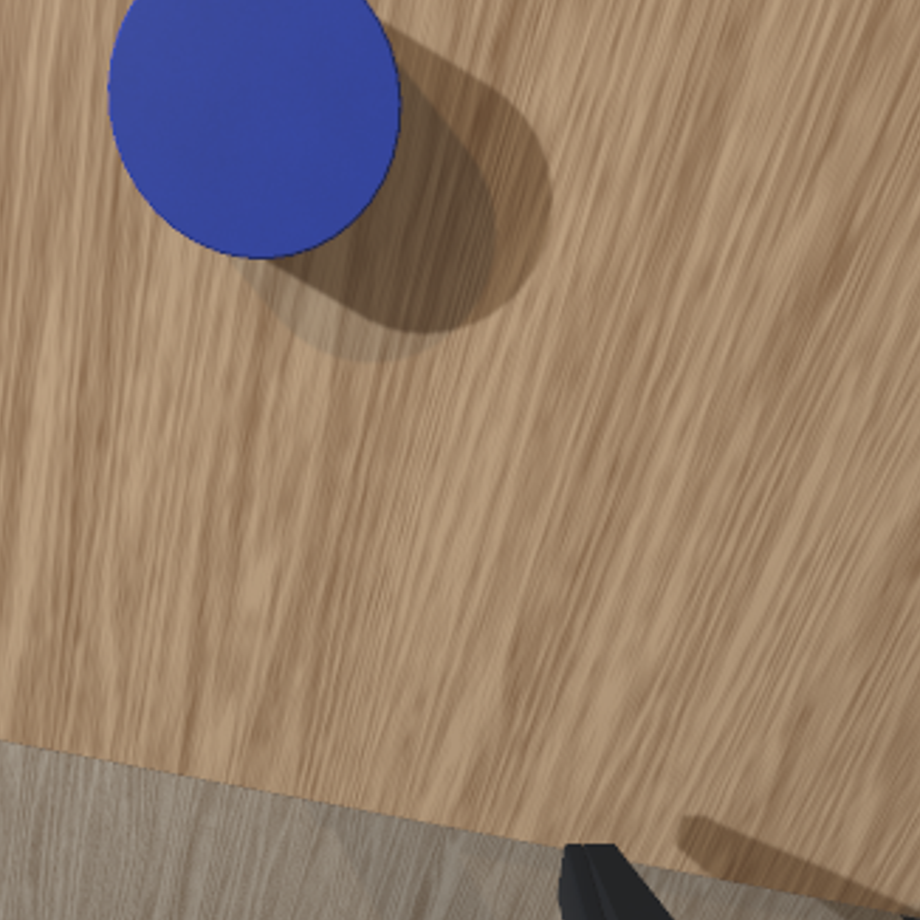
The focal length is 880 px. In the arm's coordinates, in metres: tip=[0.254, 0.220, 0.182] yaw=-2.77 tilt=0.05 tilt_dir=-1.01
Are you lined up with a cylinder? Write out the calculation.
Cylinder: at (255, 97)
Spot straight below the gripper: (321, 541)
Error right in the picture ≈ -0.010 m
Error up in the picture ≈ 0.093 m
Picture right, in the arm's axes = (cos(yaw), sin(yaw)) = (cos(-2.77), sin(-2.77)) = (-0.932, -0.363)
Picture up, in the arm's axes = (-sin(yaw), cos(yaw)) = (0.363, -0.932)
Move = error right · picture right + error up · picture up = -0.010 · (-0.932, -0.363) + 0.093 · (0.363, -0.932) = (0.043, -0.083) m
Goal = tip + move = (0.254, 0.220) + (0.043, -0.083) = (0.297, 0.137) m
Distance to move = √(0.043² + (-0.083)²) = 0.093 m
Lined up (within 0.02 m)? 0.093 ≥ 0.02, so no
